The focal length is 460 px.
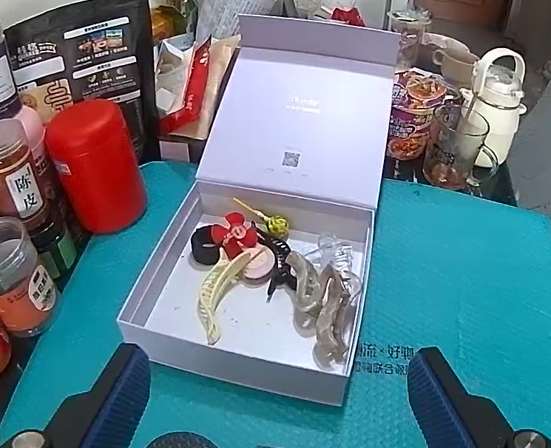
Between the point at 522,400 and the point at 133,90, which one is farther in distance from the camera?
the point at 133,90

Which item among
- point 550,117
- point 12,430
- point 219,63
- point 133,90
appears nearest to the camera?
point 12,430

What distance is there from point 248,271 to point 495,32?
3992 mm

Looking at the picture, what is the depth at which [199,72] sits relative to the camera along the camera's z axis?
62.0 centimetres

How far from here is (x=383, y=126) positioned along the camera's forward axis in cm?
55.4

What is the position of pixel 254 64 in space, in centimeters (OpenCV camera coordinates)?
(-3.0, -22.2, 60.7)

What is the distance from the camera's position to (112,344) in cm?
44.5

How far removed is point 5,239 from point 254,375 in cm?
29.6

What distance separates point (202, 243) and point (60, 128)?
218mm

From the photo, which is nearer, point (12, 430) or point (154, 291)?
point (12, 430)

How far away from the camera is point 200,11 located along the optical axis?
73.4 centimetres

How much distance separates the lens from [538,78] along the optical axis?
8.555ft

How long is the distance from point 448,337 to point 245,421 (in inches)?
9.15

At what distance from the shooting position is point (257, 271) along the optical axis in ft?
1.646

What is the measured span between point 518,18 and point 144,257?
151.86 inches

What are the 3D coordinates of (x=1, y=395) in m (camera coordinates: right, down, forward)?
(-0.289, 0.180, 0.390)

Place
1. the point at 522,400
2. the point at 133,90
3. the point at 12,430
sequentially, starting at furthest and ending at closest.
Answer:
the point at 133,90
the point at 522,400
the point at 12,430

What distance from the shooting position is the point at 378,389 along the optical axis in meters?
0.414

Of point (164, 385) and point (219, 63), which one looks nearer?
point (164, 385)

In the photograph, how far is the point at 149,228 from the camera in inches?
22.46

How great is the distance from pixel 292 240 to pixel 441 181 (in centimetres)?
25.7

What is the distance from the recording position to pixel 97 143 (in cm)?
48.2

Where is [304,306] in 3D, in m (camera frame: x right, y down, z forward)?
(0.029, 0.083, 0.451)
